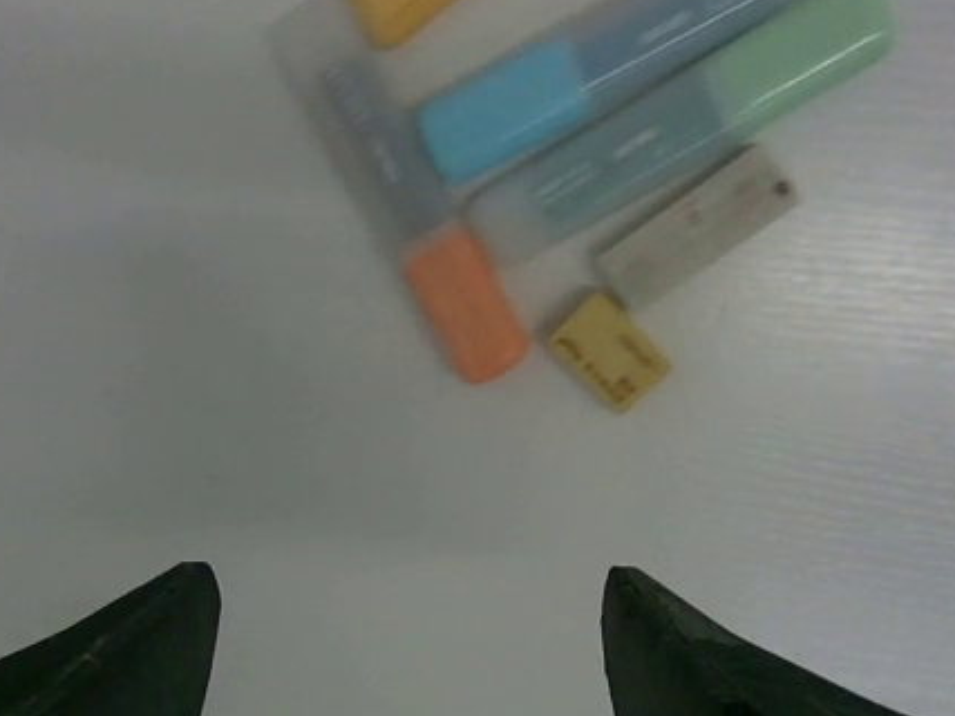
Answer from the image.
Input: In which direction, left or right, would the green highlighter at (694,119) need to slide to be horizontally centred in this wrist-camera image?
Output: left
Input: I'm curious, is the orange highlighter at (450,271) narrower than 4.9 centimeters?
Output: yes
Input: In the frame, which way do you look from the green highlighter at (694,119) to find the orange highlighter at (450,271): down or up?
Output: down
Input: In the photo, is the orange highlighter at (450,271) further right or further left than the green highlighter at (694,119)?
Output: left
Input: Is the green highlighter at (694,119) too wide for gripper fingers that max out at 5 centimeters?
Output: no
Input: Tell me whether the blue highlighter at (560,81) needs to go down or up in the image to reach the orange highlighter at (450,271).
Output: down
